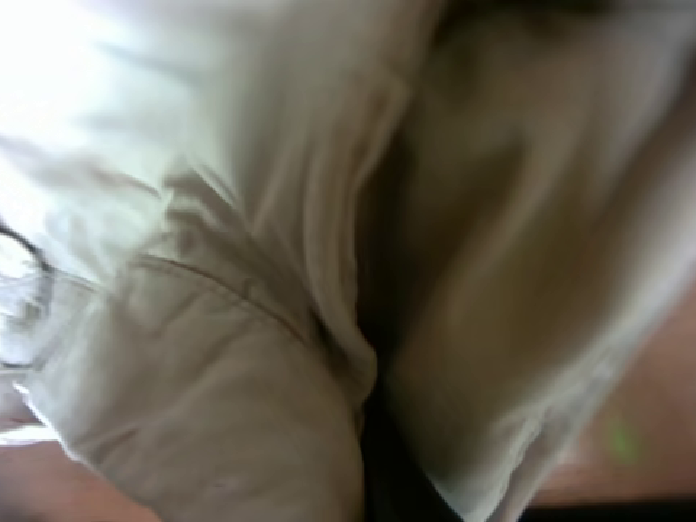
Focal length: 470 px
<question>Next: the spot at pixel column 10, row 174 or the spot at pixel column 366, row 141, which is closer to the camera?</question>
<answer>The spot at pixel column 366, row 141</answer>
<question>What's nearer the camera in this picture, the spot at pixel column 147, row 186 or the spot at pixel column 596, row 219?</question>
<answer>The spot at pixel column 596, row 219</answer>
<question>Is the spot at pixel column 374, row 250 at less than 0.2 m from the camera? True or false?</question>
<answer>True</answer>
<question>what is distance of the spot at pixel column 134, row 89 to the camera
[meters]</question>
<answer>0.142 m</answer>
<question>Depth estimate for the spot at pixel column 58, row 68, please. [meters]</question>
<answer>0.143 m</answer>
<question>Estimate the true distance between the spot at pixel column 147, row 186 and the spot at pixel column 134, row 89. [meters]</question>
<answer>0.034 m</answer>
<question>Based on this photo, what's the distance between the spot at pixel column 10, row 174 and the spot at pixel column 366, row 141? [meters]</question>
<answer>0.136 m</answer>
